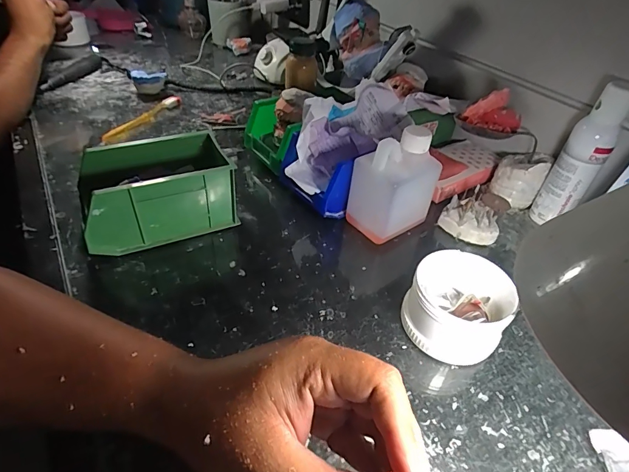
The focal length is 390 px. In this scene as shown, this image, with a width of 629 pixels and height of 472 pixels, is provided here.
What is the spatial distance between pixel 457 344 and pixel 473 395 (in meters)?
0.045

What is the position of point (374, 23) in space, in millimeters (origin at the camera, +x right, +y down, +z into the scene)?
(95, -339, 617)

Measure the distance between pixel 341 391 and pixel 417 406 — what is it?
6.44 inches

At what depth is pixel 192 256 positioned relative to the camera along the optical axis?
450mm

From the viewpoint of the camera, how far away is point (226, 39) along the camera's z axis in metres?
1.004

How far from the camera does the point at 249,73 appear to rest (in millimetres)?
877

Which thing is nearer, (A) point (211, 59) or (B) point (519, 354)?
(B) point (519, 354)

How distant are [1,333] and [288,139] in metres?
0.367

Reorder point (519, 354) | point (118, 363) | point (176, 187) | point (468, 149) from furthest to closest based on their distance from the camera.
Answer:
point (468, 149)
point (176, 187)
point (519, 354)
point (118, 363)

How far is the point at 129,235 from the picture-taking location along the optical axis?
433 mm

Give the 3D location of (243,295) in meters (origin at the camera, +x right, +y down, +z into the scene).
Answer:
(-0.075, 0.062, 0.407)

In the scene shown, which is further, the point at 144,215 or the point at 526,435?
the point at 144,215

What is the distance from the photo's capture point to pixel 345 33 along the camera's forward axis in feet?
2.046

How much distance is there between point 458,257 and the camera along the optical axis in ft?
1.304

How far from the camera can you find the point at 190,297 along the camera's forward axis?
1.317ft

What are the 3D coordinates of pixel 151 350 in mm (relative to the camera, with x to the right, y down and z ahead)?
(-109, 76, 257)

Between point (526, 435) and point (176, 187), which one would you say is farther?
point (176, 187)

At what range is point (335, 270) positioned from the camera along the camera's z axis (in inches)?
17.46

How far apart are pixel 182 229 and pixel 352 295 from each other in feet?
0.700

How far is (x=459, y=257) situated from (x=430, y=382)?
128 mm

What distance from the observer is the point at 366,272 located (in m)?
0.446

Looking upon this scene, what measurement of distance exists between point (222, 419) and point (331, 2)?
2.645ft

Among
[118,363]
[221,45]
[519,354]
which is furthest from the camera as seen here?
[221,45]
